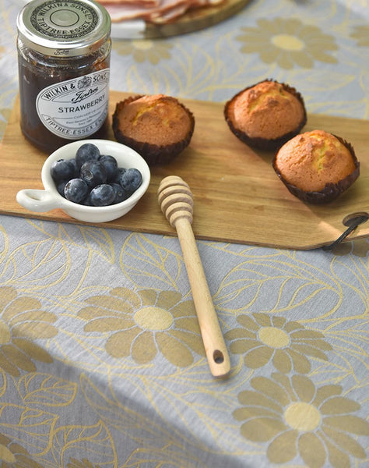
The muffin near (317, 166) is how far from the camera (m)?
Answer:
Approximately 0.688 m.
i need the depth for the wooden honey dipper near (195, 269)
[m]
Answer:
It's 0.638 m away.
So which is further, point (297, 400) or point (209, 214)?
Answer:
point (209, 214)
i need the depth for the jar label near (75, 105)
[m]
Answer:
That's 0.681 m.
